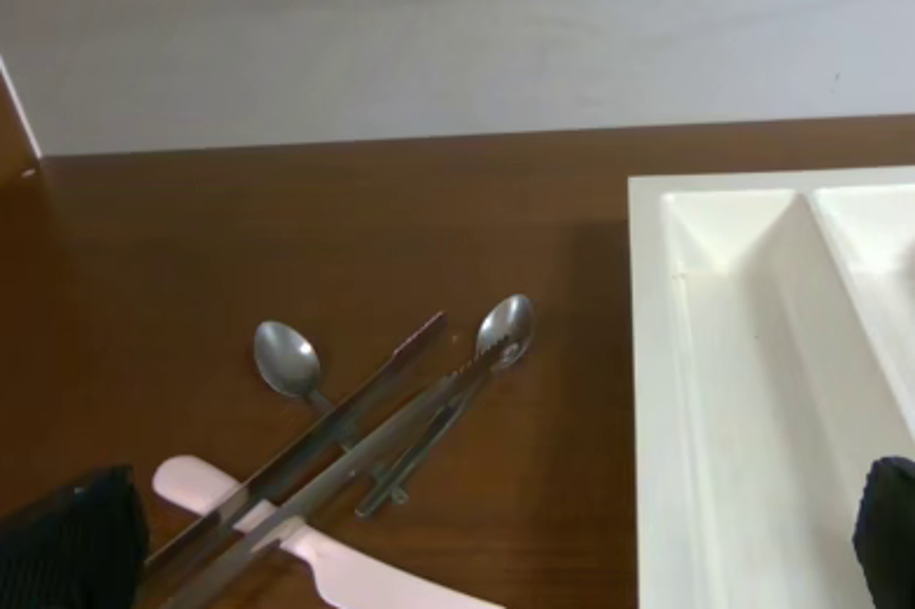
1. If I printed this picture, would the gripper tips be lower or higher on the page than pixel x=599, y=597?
Higher.
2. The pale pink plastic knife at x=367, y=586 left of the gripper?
Yes.
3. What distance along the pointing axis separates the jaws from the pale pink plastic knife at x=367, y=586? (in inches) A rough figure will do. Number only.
5
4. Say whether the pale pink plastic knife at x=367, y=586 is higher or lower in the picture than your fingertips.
Lower.
